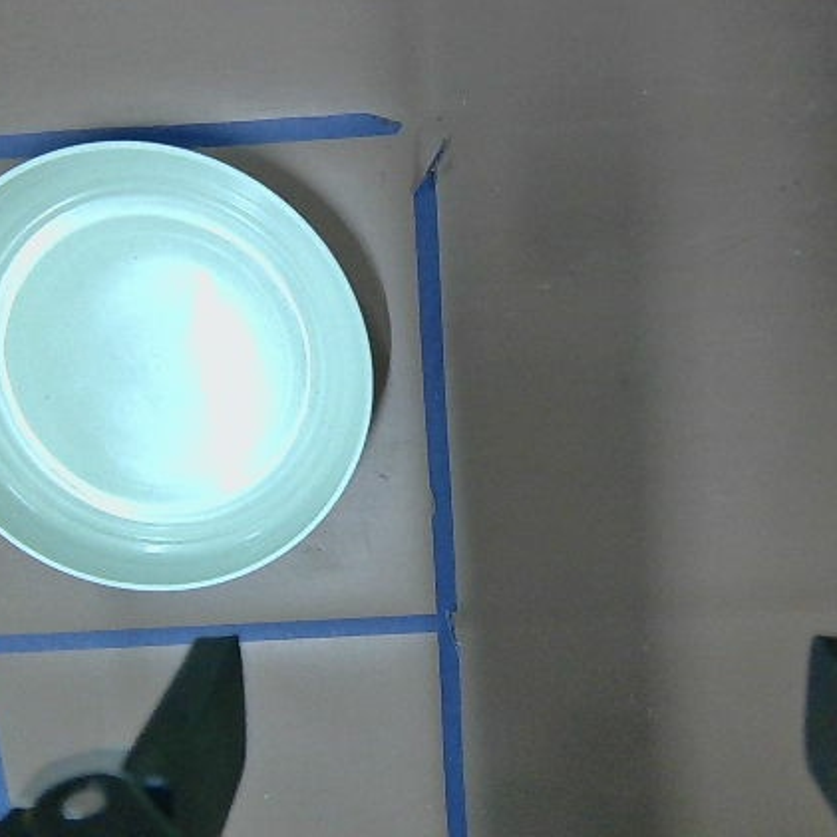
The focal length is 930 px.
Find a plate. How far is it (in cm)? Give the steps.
Location: (142, 348)
Opposite edges: (141, 144), (141, 587)
Apparent size = 587 - 144 = 443 px
Actual size ≈ 19.8 cm
Depth = focal length × actual size / apparent size = 930 × 19.8 / 443 = 41.6 cm
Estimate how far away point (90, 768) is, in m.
0.484
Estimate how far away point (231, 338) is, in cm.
41.1
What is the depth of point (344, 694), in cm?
47.1
